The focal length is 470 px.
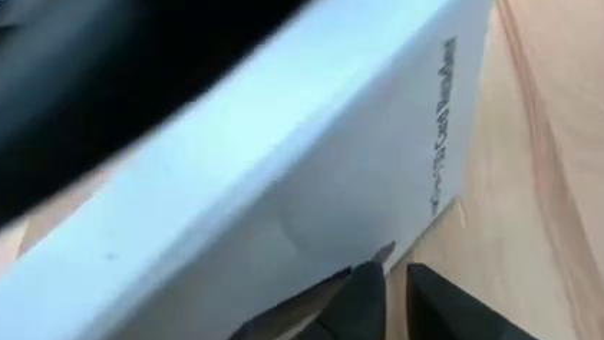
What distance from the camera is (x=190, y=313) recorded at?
2.72 inches

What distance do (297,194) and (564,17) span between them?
0.485 ft

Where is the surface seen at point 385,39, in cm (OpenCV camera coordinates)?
(1.2, -1.8, 6.6)

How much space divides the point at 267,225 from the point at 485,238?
0.08 m

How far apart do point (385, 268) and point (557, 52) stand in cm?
10.0

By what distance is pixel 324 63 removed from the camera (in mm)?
66

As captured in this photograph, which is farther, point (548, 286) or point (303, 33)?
point (548, 286)

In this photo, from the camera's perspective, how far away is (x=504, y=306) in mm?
116

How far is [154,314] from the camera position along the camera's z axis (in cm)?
6.3

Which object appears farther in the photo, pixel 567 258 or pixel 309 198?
pixel 567 258

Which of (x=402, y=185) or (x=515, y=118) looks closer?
(x=402, y=185)

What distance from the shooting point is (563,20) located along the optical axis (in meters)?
0.16

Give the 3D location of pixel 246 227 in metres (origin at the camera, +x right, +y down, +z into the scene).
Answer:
(-0.008, 0.008, 0.066)

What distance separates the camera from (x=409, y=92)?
7.4 cm

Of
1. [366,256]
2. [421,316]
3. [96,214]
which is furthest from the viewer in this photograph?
[366,256]

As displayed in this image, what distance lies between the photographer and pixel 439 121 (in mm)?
91

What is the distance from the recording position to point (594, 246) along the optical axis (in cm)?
11.8

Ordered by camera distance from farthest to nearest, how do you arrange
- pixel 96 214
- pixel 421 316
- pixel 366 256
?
pixel 366 256 > pixel 421 316 > pixel 96 214

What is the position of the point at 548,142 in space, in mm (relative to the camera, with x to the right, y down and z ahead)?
(77, -9, 139)

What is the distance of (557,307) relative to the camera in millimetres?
112

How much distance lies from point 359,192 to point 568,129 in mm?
93
